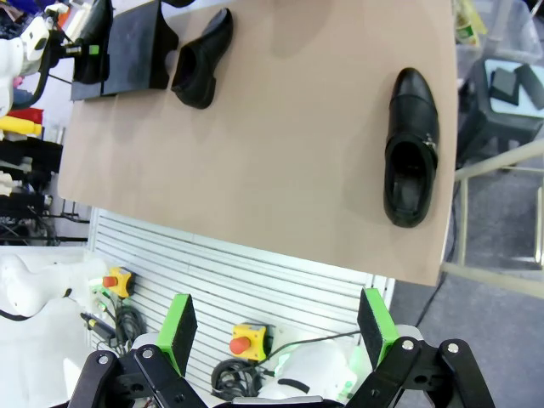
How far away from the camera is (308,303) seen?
688mm

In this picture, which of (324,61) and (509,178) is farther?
(509,178)

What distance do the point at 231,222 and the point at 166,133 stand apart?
29.5 centimetres

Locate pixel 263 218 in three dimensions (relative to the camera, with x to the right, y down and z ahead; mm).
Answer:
(-17, 15, 598)

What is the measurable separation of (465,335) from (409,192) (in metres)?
1.09

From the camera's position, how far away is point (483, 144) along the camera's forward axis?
1047 millimetres

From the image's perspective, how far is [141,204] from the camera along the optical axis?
74.3 cm

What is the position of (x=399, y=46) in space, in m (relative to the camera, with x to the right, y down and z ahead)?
(0.244, -0.312, 0.497)

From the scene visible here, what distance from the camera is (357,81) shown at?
0.53 m

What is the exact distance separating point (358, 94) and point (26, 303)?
3.252ft

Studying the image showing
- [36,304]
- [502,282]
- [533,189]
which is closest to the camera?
[36,304]

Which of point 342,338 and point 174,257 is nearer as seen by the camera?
point 342,338

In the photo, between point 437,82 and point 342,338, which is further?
point 342,338

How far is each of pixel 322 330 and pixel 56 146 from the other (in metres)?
2.13

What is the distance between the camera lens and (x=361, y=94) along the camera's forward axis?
0.53 meters

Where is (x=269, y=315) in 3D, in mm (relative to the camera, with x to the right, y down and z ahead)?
(-5, 257, 725)

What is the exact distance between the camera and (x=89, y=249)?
105.0 cm

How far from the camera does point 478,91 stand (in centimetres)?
82.5

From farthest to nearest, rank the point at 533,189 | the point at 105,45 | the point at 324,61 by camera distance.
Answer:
1. the point at 533,189
2. the point at 105,45
3. the point at 324,61

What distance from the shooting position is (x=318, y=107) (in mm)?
562

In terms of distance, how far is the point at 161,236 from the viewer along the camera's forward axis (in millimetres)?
889

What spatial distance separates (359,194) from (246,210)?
0.23m

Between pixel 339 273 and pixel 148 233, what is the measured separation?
0.59 metres
